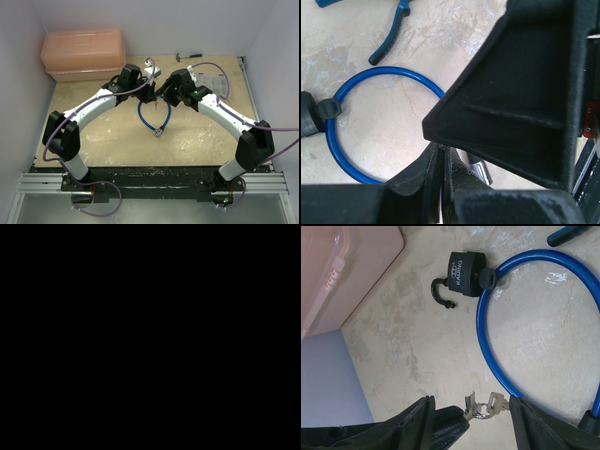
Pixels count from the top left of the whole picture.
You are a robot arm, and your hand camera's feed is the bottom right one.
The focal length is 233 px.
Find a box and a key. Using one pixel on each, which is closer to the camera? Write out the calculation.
Box: at (310, 274), depth ≈ 35.1 cm
Key: at (487, 277), depth ≈ 29.6 cm
Compare the depths: 29.6 < 35.1
Closer: key
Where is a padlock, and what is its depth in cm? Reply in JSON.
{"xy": [463, 274], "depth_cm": 30.5}
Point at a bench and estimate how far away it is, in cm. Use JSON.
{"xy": [544, 349], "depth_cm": 29.1}
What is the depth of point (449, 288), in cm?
33.5
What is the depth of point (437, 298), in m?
0.379
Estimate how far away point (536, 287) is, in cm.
27.9
